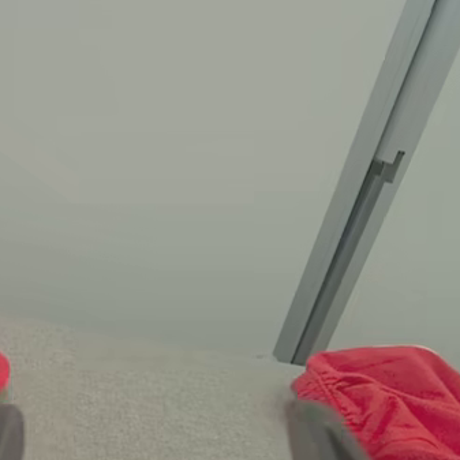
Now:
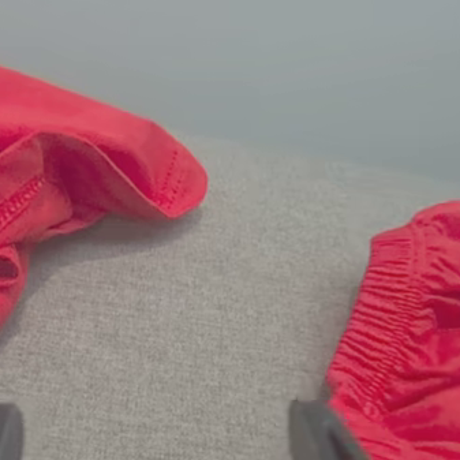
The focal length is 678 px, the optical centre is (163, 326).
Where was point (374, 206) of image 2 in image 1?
[160, 381]
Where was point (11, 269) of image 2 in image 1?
out of view
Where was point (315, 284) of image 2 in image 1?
[92, 453]
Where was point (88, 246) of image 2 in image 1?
out of view
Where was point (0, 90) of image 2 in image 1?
out of view
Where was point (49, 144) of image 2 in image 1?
out of view
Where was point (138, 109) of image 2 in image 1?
out of view
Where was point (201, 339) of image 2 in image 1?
out of view
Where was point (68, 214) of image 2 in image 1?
out of view
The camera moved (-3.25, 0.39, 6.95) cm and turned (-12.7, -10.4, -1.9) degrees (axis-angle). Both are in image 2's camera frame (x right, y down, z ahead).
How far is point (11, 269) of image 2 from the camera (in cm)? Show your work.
Match in image 1: out of view, so can't triangulate
Depth by eye ≈ 19.2 cm
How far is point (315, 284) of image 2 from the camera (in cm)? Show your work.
Match in image 1: (92, 453)
Lens distortion: small
Without the rotation = (92, 453) rotated by (12.7, 10.4, 1.9) degrees = (214, 300)
Shift in x = 214 − 315 = -101 px
Pixels from centre = 214 − 163 = 51 px
Depth = (focal length × move right − pixels from centre × move ahead) / shift = (678 × (-3.25) − 51 × 6.95) / (-101) = (-2203.5 − 354.45) / (-101) = -2557.95 / (-101) = 25.3 cm
